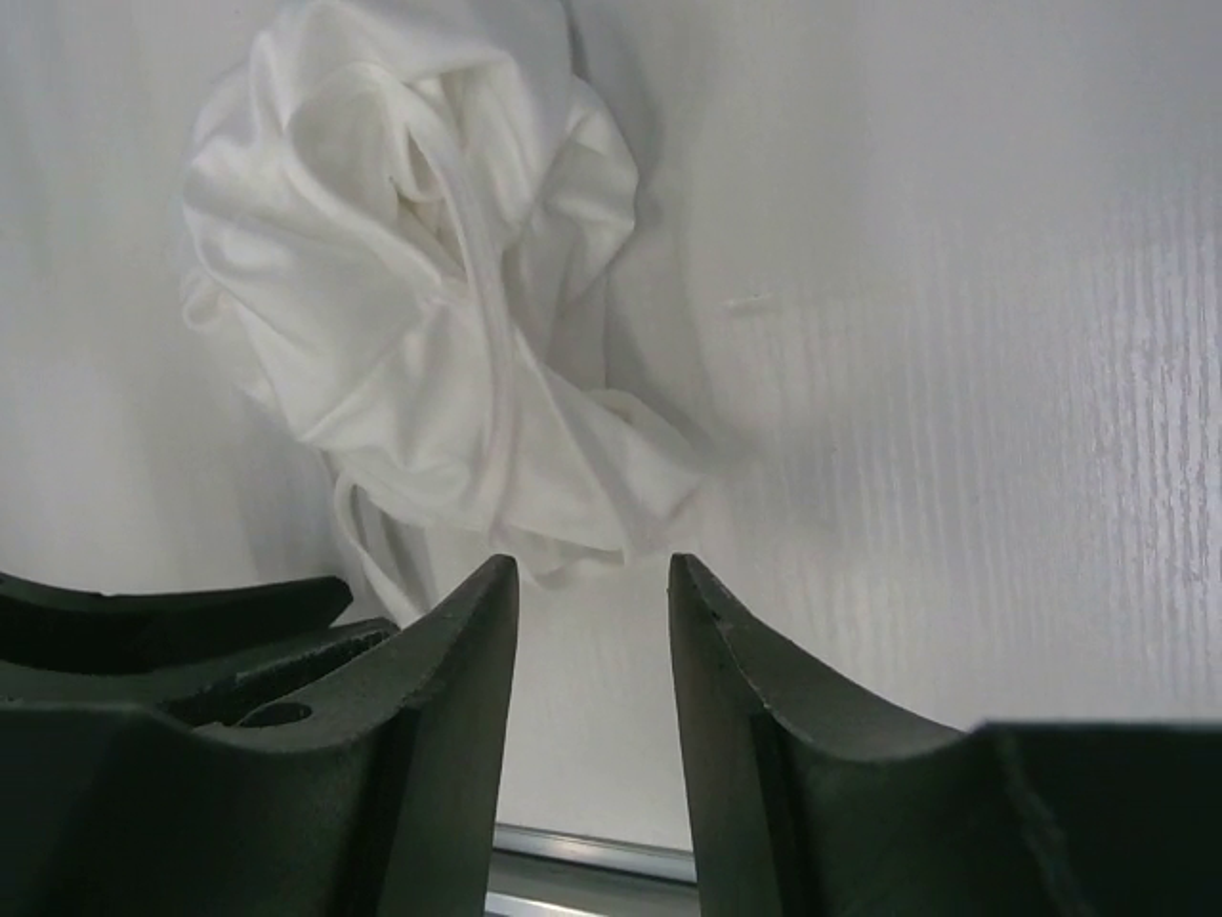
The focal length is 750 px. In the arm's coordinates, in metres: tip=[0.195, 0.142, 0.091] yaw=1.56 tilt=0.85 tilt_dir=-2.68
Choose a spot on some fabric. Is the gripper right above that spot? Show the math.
Fabric: at (409, 186)
Spot straight below the gripper: (721, 498)
Offset right in the picture ≈ -0.070 m
Offset up in the picture ≈ 0.084 m
Picture right, in the arm's axes = (cos(yaw), sin(yaw)) = (cos(1.56), sin(1.56)) = (0.011, 1.000)
Picture up, in the arm's axes = (-sin(yaw), cos(yaw)) = (-1.000, 0.011)
Move = offset right × picture right + offset up × picture up = -0.070 × (0.011, 1.000) + 0.084 × (-1.000, 0.011) = (-0.085, -0.069) m
New position = tip + move = (0.195, 0.142) + (-0.085, -0.069) = (0.110, 0.073) m
Length of the move = √((-0.085)² + (-0.069)²) = 0.109 m
Lined up (within 0.02 m)? 0.109 ≥ 0.02, so no
